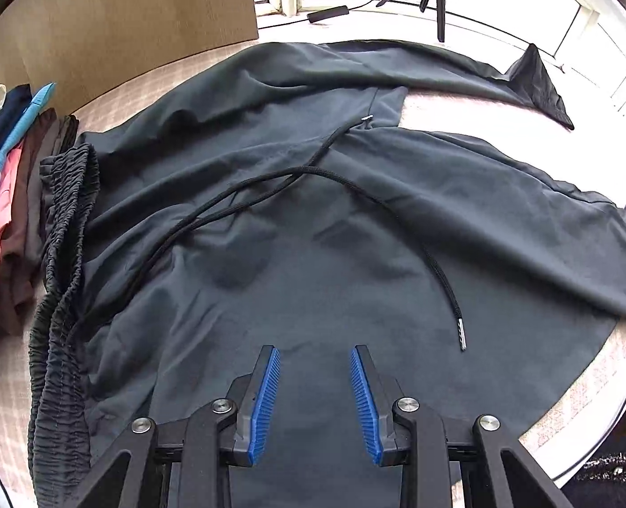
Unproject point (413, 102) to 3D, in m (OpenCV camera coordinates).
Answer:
(0.105, -0.165, 0.244)

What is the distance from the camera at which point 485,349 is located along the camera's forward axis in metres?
0.151

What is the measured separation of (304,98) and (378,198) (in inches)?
5.21

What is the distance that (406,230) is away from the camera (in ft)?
0.570

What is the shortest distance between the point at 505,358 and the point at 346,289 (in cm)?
12.8

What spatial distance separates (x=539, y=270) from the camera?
163mm

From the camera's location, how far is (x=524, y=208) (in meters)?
0.184

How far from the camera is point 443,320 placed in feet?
0.517

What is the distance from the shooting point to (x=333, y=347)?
15.3cm

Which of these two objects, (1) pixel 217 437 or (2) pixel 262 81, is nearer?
(1) pixel 217 437

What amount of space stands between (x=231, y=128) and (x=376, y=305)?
0.180m

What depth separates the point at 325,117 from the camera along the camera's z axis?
0.218 m

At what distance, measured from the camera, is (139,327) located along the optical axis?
14.0 centimetres

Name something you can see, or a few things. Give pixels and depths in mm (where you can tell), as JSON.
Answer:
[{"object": "drawstring", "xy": [448, 290], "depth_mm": 159}, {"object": "trousers", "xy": [319, 227], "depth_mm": 173}, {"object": "plaid cloth", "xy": [475, 108], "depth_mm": 252}, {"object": "waistband", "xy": [60, 282]}]

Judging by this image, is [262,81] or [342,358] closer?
[342,358]

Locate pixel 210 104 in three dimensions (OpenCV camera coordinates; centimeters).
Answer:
(-8.8, -13.1, 19.8)

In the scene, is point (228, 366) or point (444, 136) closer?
point (228, 366)

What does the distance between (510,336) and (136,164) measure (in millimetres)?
326
